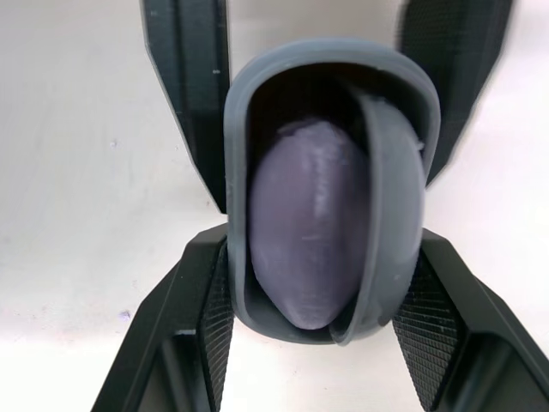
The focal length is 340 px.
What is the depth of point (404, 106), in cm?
6.6
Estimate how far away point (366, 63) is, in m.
0.06
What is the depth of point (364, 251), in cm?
6.2
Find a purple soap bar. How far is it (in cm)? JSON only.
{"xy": [307, 214], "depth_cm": 5.8}
